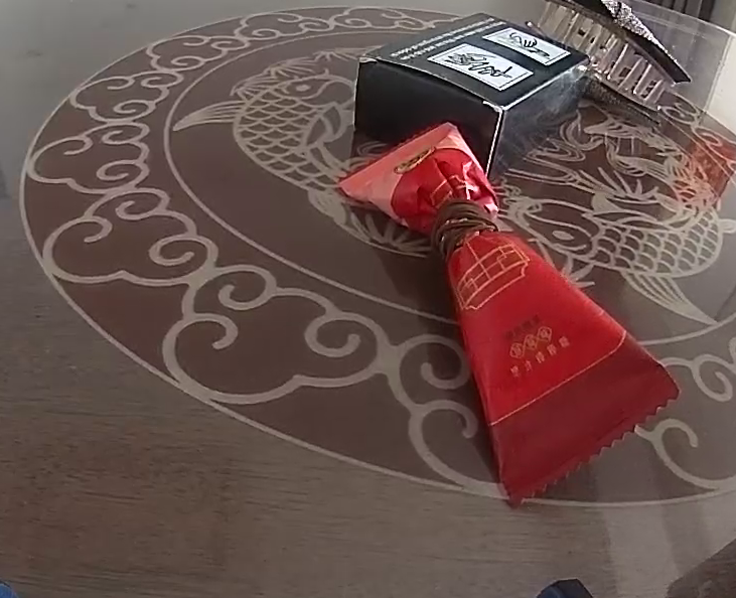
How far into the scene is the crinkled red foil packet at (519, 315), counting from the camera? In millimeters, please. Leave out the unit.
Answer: 139
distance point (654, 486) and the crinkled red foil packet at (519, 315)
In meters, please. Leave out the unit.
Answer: 0.054
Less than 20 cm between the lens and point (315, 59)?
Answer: No.
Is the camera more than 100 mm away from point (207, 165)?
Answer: Yes.
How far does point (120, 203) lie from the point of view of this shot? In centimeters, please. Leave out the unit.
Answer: 18.9
